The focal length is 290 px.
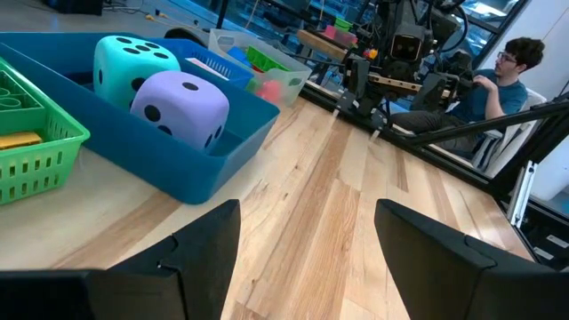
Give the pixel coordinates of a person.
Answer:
(498, 84)

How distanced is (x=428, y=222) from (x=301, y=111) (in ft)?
1.843

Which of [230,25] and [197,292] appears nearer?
[197,292]

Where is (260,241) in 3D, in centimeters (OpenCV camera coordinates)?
(-2.5, 7.6, 27.9)

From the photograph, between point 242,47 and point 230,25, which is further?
point 230,25

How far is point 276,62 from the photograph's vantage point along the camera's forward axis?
61.0 cm

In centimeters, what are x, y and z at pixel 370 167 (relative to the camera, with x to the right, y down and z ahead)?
(15.4, 0.9, 52.9)

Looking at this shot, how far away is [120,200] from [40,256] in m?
0.072

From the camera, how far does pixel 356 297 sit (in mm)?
269

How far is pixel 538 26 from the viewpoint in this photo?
11.340 feet

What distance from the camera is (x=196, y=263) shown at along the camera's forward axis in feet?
0.214

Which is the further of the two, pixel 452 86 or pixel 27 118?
pixel 452 86

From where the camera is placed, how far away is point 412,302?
8.3cm

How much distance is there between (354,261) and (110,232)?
232mm

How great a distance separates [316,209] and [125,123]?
22.8 cm

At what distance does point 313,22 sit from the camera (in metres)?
4.513

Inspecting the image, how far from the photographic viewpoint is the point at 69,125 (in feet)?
0.740

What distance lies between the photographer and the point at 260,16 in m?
4.747
